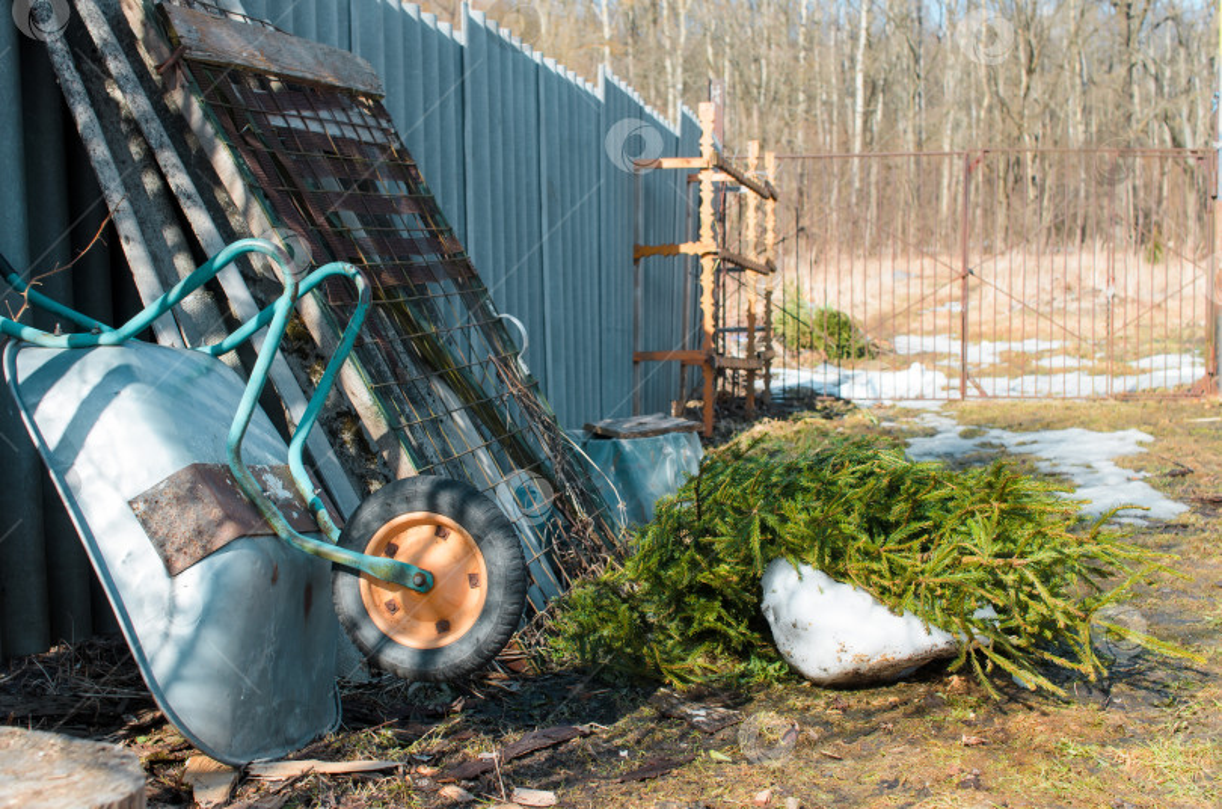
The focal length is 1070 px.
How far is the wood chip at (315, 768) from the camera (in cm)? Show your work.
Endpoints: (246, 772), (401, 766)
True size ≈ 37.1 cm
Size in the image = √((401 - 246)² + (772 - 766)²) = 155 px
Distance from the camera = focal length × true size / size in the image = 1070 × 37.1 / 155 = 256.1 cm
